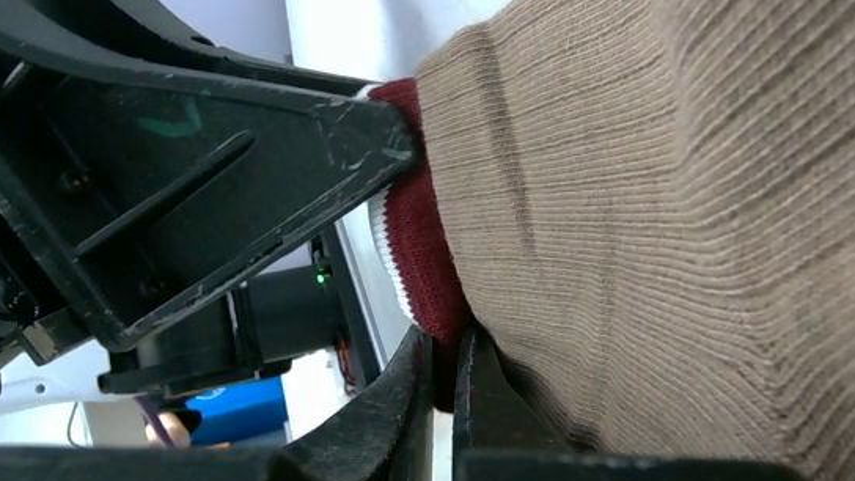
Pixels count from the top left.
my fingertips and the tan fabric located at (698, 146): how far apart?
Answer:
9.3 cm
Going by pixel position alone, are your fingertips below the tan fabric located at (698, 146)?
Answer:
yes
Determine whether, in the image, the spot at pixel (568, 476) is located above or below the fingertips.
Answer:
below
